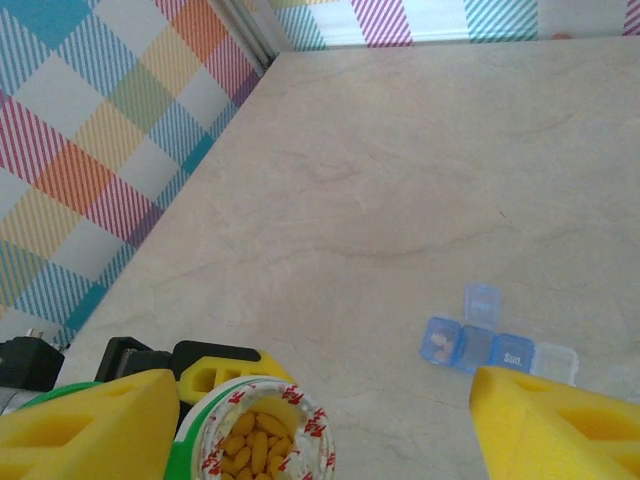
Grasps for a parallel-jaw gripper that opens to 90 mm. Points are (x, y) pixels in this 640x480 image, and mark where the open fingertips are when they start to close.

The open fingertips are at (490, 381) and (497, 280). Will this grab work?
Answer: Yes

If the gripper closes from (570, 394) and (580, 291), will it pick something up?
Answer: No

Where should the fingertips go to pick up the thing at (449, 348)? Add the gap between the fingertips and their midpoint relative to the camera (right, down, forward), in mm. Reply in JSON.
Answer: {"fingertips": [[490, 374], [501, 288]], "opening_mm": 75, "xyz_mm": [151, 74, 326]}

